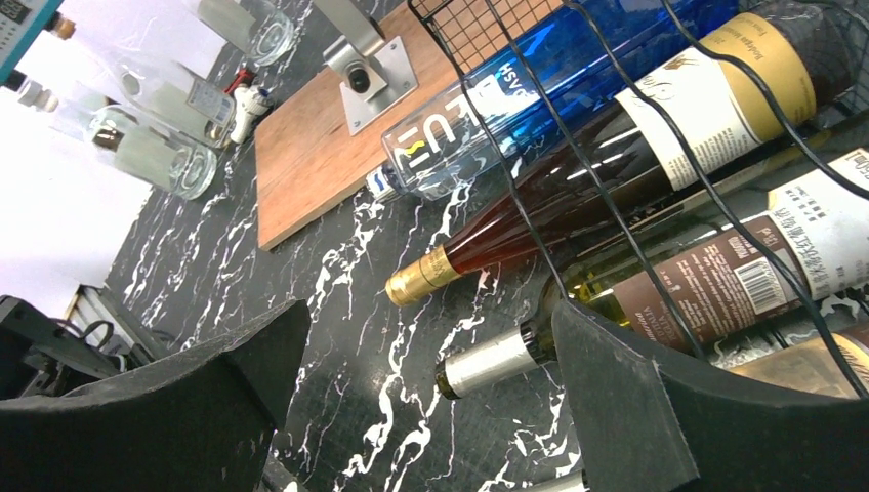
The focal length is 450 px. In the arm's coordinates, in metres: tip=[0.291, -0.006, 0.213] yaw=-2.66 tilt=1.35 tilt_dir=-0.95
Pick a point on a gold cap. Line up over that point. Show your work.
Gold cap: pixel (429, 274)
Going straight down, the gripper lands at: (585, 382)
Error right in the picture ≈ -0.094 m
Error up in the picture ≈ 0.085 m
Picture right, in the arm's axes = (cos(yaw), sin(yaw)) = (cos(-2.66), sin(-2.66)) = (-0.886, -0.463)
Picture up, in the arm's axes = (-sin(yaw), cos(yaw)) = (0.463, -0.886)
Move = error right · picture right + error up · picture up = -0.094 · (-0.886, -0.463) + 0.085 · (0.463, -0.886) = (0.123, -0.032) m
Target = tip + move = (0.291, -0.006) + (0.123, -0.032) = (0.414, -0.038) m
Distance to move = √(0.123² + (-0.032)²) = 0.127 m
Already lined up (within 0.02 m)? 0.127 ≥ 0.02, so no
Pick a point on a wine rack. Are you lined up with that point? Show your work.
Wine rack: pixel (474, 35)
Going straight down, the gripper lands at: (585, 382)
Error right in the picture ≈ -0.053 m
Error up in the picture ≈ 0.356 m
Picture right, in the arm's axes = (cos(yaw), sin(yaw)) = (cos(-2.66), sin(-2.66)) = (-0.886, -0.463)
Picture up, in the arm's axes = (-sin(yaw), cos(yaw)) = (0.463, -0.886)
Move = error right · picture right + error up · picture up = -0.053 · (-0.886, -0.463) + 0.356 · (0.463, -0.886) = (0.212, -0.291) m
Target = tip + move = (0.291, -0.006) + (0.212, -0.291) = (0.503, -0.297) m
Distance to move = √(0.212² + (-0.291)²) = 0.360 m
Lined up (within 0.02 m)? 0.360 ≥ 0.02, so no
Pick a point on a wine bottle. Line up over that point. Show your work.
Wine bottle: pixel (783, 36)
Going straight down, the gripper lands at: (585, 382)
Error right in the picture ≈ 0.151 m
Error up in the picture ≈ 0.153 m
Picture right, in the arm's axes = (cos(yaw), sin(yaw)) = (cos(-2.66), sin(-2.66)) = (-0.886, -0.463)
Picture up, in the arm's axes = (-sin(yaw), cos(yaw)) = (0.463, -0.886)
Move = error right · picture right + error up · picture up = 0.151 · (-0.886, -0.463) + 0.153 · (0.463, -0.886) = (-0.063, -0.205) m
Target = tip + move = (0.291, -0.006) + (-0.063, -0.205) = (0.228, -0.211) m
Distance to move = √((-0.063)² + (-0.205)²) = 0.214 m
Already lined up (within 0.02 m)? 0.214 ≥ 0.02, so no
